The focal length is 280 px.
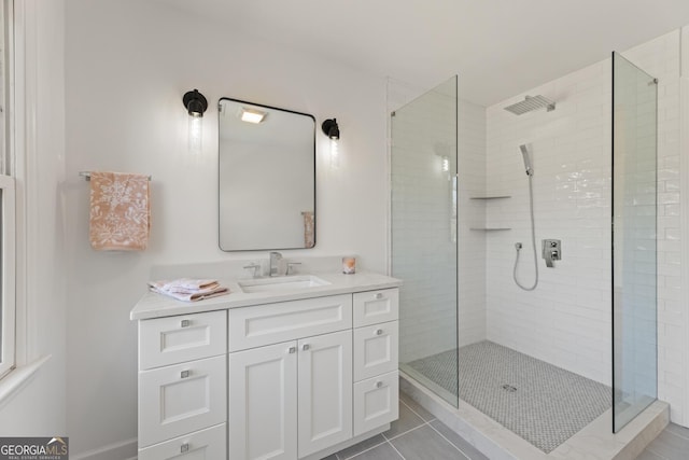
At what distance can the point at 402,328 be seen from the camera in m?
2.30

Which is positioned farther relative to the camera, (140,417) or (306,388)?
(306,388)

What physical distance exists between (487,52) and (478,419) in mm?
2495

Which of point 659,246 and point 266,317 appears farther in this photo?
point 659,246

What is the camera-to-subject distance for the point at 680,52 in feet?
5.93

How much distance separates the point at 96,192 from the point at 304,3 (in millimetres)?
1506

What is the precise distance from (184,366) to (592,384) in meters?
2.85

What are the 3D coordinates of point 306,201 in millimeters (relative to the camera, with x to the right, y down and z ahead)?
(-275, -201, 2039)

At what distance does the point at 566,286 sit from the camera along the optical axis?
2426 millimetres

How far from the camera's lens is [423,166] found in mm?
2234

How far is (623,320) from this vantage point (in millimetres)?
1667

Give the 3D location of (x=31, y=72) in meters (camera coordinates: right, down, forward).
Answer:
(-1.25, -0.63, 1.13)

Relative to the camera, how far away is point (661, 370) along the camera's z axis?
1.86 metres

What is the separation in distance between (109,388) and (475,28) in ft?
9.85

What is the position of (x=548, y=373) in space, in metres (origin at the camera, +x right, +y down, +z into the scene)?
(1.71, 1.20, 2.37)

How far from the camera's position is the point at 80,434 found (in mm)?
1443

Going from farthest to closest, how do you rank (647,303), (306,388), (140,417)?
1. (647,303)
2. (306,388)
3. (140,417)

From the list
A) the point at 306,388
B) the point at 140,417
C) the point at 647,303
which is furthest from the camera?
the point at 647,303

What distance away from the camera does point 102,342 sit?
149 centimetres

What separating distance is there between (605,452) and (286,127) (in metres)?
2.58

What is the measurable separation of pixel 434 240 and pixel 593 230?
1294 millimetres

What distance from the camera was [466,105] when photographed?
9.64 feet

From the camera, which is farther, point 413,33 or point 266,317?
point 413,33
